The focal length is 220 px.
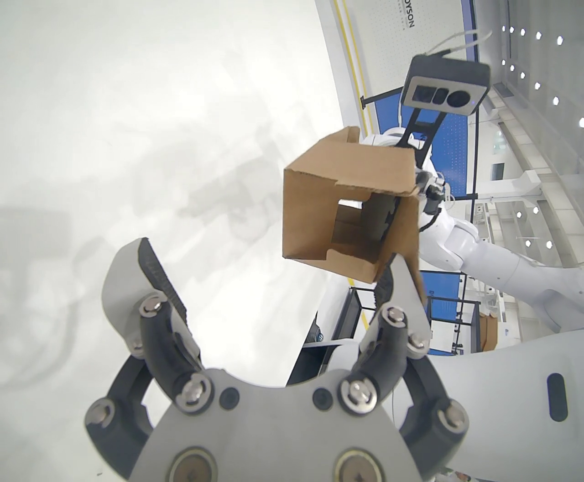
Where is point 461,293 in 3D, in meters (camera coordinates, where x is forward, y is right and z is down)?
(3.341, 2.891, 0.766)

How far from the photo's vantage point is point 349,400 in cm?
5.4

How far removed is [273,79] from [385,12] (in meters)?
2.832

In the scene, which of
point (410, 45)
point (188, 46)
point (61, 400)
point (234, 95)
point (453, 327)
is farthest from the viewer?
point (453, 327)

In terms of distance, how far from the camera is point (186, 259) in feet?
0.768

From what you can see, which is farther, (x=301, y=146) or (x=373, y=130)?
(x=373, y=130)

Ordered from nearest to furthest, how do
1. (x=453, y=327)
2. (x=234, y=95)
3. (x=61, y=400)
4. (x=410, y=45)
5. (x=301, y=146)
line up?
(x=61, y=400), (x=234, y=95), (x=301, y=146), (x=410, y=45), (x=453, y=327)

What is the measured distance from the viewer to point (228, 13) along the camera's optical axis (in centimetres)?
26.7

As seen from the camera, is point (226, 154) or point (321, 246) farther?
point (226, 154)

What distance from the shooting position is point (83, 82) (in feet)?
0.505

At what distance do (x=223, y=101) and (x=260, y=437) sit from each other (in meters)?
0.323

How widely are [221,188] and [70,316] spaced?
191 millimetres

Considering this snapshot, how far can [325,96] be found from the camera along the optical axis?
19.96 inches

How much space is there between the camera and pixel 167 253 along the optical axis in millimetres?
215

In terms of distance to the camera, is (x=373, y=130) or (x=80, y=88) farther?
(x=373, y=130)

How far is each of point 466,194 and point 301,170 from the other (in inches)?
138.15

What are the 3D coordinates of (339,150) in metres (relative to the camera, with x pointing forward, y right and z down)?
(0.164, 0.046, -0.071)

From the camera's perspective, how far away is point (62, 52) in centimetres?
14.0

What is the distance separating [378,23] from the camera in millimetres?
2074

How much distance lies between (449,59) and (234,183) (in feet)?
0.818

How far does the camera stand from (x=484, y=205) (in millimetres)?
4504

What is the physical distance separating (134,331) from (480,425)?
0.526 m

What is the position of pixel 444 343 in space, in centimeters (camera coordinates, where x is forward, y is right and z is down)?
(345.0, 271.5, 162.6)
